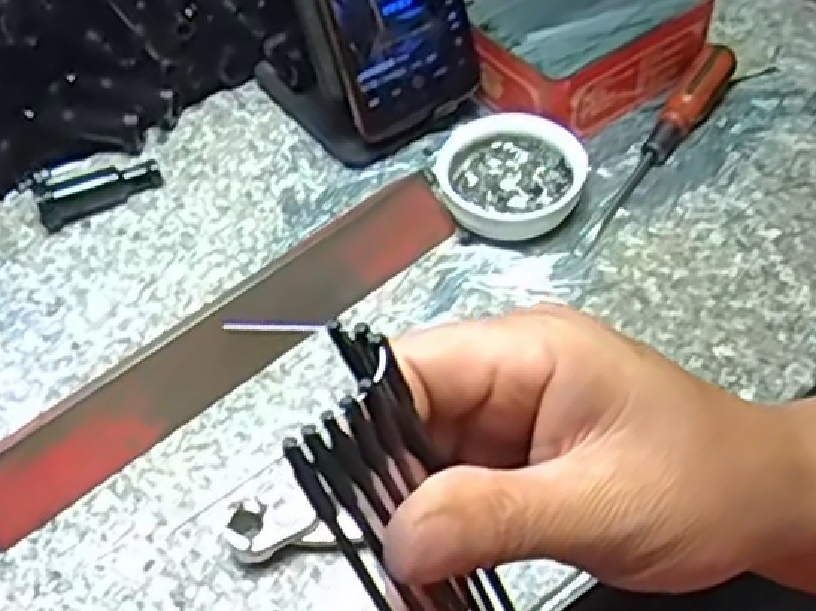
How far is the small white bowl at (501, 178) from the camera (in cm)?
49.4
